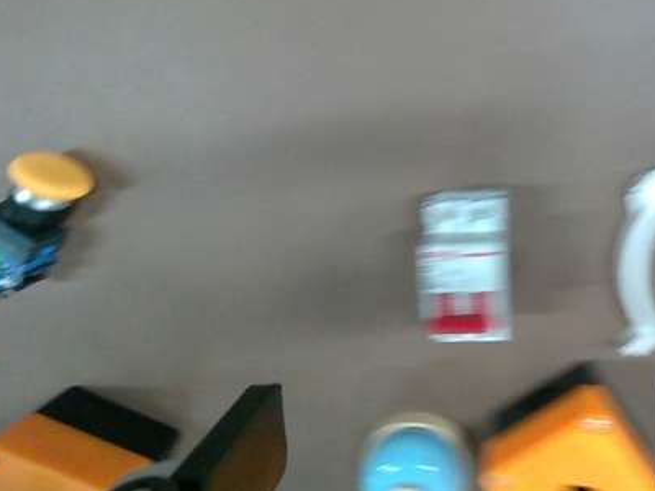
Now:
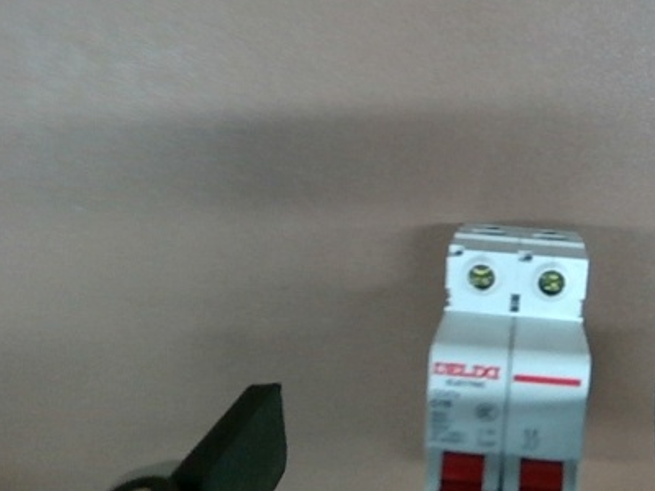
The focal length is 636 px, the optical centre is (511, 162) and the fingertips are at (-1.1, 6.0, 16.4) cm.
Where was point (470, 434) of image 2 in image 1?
[443, 285]
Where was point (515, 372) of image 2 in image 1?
[463, 254]
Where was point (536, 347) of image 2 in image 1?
[476, 241]
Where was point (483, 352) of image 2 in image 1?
[447, 246]
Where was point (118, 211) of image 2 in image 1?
[240, 190]
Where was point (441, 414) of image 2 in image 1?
[425, 276]
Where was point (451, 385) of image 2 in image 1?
[430, 263]
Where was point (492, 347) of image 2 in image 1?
[452, 243]
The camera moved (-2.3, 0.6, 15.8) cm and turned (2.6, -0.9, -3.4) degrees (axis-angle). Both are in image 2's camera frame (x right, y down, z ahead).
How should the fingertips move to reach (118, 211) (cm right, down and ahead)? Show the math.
In image 1: (240, 190)
Lens distortion: small
Corrected for the turn = (240, 190) rotated by (-2.6, 0.9, 3.4) degrees = (249, 203)
Disparity in x = 249 - 118 = 131 px
Pixels from centre = 249 - 511 = -262 px
Depth = (focal length * move right - pixels from centre * move ahead) / disparity = (636 * (-2.3) - (-262) * 15.8) / 131 = (-1462.8 - (-4139.6)) / 131 = 2676.8 / 131 = 20.4 cm
Right of the camera = (x - centre x) * depth / focal length = (118 - 511) * 20.4 / 636 = -12.6 cm
Down from the camera = (y - centre y) * depth / focal length = (211 - 162) * 20.4 / 636 = 1.6 cm
From the fingertips = (right, down, depth) - fingertips = (-12.6, 1.6, 20.4) - (-1.1, 6.0, 16.4) = (-11.5, -4.4, 4.0) cm
Would closing now pinch that exact spot? no
